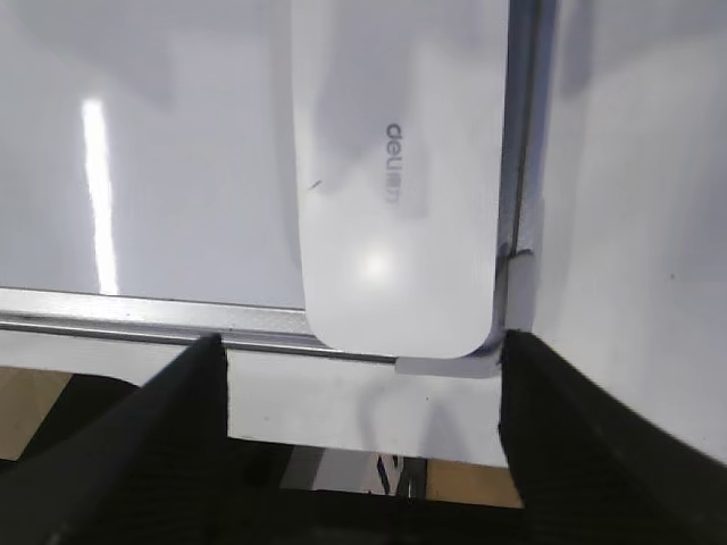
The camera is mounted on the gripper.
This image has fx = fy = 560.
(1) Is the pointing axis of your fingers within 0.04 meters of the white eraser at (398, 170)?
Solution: yes
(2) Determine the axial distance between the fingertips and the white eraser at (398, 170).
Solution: around 2.3 inches
